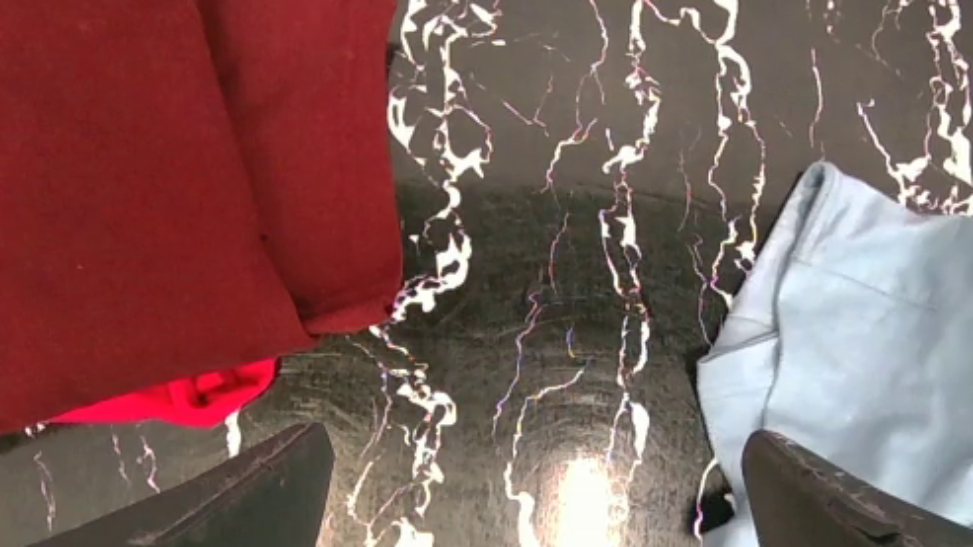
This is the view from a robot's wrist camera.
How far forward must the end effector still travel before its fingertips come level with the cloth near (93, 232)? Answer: about 12.6 cm
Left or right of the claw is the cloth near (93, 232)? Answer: left
